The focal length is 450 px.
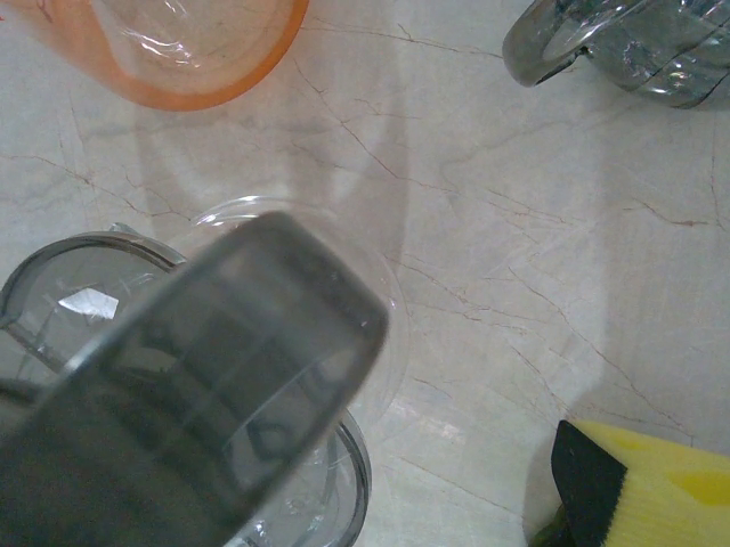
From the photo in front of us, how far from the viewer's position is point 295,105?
0.582 feet

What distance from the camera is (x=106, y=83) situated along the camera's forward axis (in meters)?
0.18

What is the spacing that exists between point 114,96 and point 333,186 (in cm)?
9.9

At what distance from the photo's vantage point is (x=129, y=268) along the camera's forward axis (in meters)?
0.09

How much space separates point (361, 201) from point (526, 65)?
0.267 feet

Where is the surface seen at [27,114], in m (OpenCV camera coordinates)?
(-0.143, -0.069, 0.191)

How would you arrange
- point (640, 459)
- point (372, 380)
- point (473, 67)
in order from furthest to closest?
point (372, 380) > point (473, 67) > point (640, 459)

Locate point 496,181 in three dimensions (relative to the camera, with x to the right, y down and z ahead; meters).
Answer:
(0.053, -0.036, 0.174)

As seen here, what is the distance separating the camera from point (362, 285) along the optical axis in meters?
0.19

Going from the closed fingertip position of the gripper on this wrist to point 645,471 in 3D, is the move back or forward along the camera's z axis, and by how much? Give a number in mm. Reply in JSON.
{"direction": "back", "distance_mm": 25}

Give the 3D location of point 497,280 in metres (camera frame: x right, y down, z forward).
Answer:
(0.056, 0.002, 0.182)

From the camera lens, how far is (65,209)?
197 millimetres

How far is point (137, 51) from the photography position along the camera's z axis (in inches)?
7.10

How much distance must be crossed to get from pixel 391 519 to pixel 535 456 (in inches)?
2.86

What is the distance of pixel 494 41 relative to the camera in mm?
165

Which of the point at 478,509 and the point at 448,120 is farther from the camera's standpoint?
the point at 478,509

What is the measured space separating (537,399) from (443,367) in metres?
0.04

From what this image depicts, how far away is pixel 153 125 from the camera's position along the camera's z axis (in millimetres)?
186

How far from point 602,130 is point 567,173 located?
0.02m

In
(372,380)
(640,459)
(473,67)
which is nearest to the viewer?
(640,459)

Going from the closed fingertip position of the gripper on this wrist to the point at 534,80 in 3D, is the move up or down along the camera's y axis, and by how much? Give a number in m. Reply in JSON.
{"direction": "up", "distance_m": 0.089}

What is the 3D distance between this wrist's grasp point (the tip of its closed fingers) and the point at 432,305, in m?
0.10

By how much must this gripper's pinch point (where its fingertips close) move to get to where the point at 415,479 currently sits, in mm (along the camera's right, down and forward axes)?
(24, 58, 111)

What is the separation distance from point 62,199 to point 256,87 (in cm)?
10.1

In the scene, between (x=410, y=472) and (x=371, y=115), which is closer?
(x=371, y=115)

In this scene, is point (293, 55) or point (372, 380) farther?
point (372, 380)

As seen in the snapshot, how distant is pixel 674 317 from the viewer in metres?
0.18
